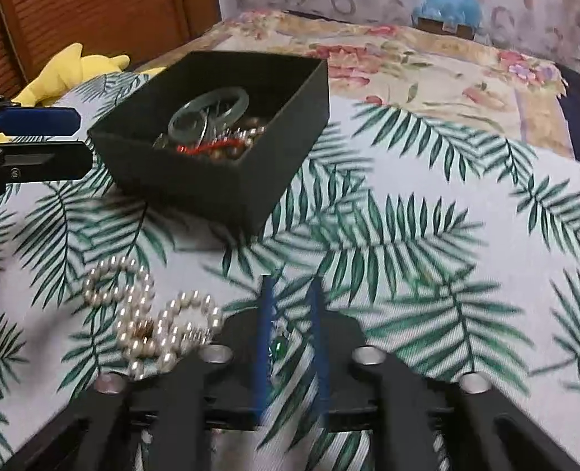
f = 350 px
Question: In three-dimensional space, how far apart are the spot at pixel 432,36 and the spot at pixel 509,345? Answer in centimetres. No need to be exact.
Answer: 127 centimetres

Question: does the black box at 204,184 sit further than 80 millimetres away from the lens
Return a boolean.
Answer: true

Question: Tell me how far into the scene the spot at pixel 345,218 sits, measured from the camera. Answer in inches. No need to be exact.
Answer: 8 inches

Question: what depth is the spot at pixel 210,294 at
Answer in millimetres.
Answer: 182 millimetres

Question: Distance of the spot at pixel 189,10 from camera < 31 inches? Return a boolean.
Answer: false

